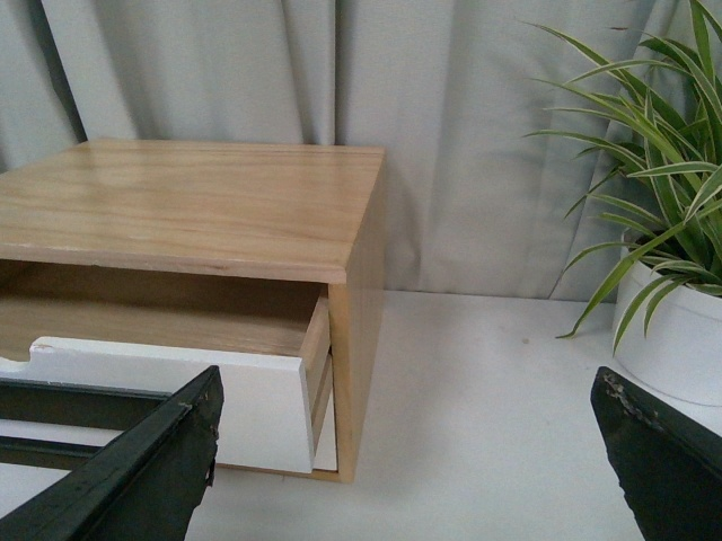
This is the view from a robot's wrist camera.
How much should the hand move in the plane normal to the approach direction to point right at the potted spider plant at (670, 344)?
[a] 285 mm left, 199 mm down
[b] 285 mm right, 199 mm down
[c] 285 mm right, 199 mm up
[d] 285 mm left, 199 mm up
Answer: b
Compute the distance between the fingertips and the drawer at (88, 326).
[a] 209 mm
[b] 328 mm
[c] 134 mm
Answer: b
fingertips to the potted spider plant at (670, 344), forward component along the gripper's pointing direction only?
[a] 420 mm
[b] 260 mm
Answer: b
